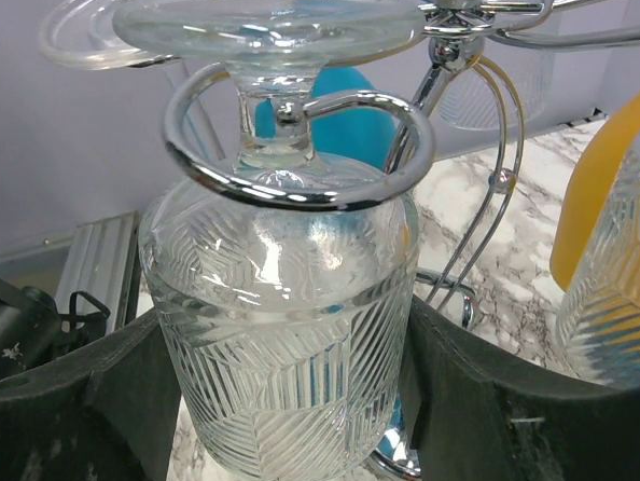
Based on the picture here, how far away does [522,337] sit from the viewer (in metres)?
0.400

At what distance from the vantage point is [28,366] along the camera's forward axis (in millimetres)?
343

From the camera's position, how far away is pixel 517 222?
1.667 feet

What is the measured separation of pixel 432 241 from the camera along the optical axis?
1.665ft

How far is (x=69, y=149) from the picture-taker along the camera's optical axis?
55.1cm

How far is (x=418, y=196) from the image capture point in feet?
1.866

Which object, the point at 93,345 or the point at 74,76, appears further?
the point at 74,76

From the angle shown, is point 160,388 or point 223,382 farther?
point 160,388

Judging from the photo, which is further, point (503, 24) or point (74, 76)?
point (74, 76)

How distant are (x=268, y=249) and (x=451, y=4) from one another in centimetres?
11.2

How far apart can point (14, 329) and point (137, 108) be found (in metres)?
0.312

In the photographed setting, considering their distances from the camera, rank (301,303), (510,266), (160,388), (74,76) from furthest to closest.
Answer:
(74,76)
(510,266)
(160,388)
(301,303)

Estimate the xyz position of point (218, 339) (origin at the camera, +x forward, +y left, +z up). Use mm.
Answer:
(84, 20, -20)

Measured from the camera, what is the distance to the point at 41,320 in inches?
14.10

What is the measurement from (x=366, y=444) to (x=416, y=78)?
1.846ft

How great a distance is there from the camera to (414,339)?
0.408 feet

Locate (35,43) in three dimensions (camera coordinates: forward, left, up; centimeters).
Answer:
(46.5, 31.8, 21.9)

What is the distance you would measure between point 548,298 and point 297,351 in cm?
41.6

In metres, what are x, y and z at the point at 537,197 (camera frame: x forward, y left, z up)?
(0.532, -0.273, 0.053)

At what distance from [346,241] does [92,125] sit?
562 millimetres

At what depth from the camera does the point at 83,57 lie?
0.127 m

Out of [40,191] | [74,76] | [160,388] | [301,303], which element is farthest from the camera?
[40,191]

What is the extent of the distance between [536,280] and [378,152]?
28.1 centimetres
